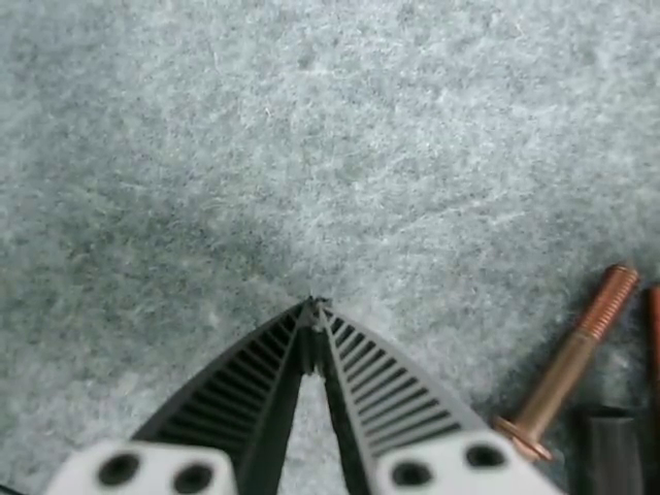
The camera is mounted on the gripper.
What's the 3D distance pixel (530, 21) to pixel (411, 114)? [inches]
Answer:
The distance is about 2.3 inches.
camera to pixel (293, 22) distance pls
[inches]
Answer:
The depth is 7.0 inches.
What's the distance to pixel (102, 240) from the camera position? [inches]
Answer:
Roughly 6.5 inches.
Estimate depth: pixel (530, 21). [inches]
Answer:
Somewhere near 7.0 inches.
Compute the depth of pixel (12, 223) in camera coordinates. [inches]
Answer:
Looks like 6.5 inches.
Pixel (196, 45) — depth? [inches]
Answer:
Looks like 6.9 inches.
